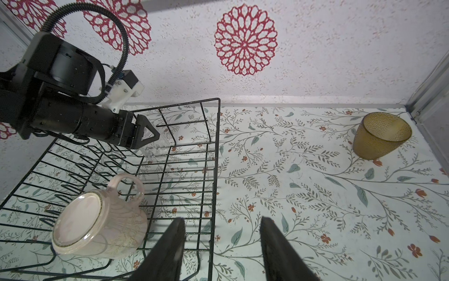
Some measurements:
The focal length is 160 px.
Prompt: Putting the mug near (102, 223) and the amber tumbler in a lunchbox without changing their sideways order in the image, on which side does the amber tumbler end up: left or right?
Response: right

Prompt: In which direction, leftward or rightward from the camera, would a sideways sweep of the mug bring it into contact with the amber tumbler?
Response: rightward

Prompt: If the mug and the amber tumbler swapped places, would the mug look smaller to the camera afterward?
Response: yes

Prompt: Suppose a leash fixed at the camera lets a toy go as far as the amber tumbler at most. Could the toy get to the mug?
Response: yes

